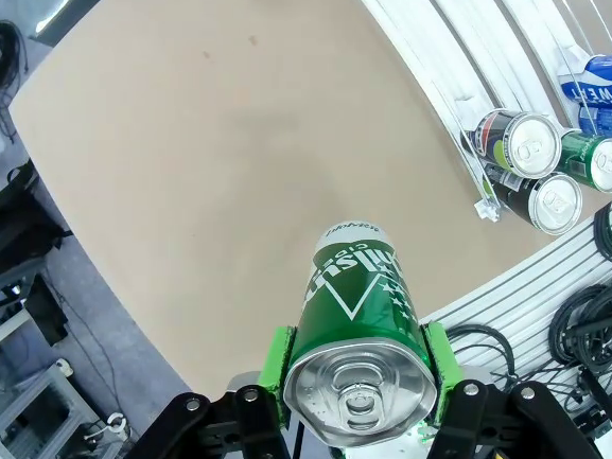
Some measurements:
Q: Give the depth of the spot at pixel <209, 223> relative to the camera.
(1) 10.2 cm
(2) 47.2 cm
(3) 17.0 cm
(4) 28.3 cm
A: (2) 47.2 cm
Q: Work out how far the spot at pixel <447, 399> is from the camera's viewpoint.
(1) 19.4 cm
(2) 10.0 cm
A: (2) 10.0 cm
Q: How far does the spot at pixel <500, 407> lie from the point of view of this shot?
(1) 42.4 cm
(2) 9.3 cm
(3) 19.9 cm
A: (2) 9.3 cm
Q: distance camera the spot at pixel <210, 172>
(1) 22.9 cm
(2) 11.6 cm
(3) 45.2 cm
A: (3) 45.2 cm
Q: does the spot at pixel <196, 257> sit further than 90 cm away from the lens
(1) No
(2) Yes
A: (1) No
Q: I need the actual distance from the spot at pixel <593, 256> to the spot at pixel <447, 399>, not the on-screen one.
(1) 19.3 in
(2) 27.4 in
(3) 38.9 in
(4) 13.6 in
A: (2) 27.4 in
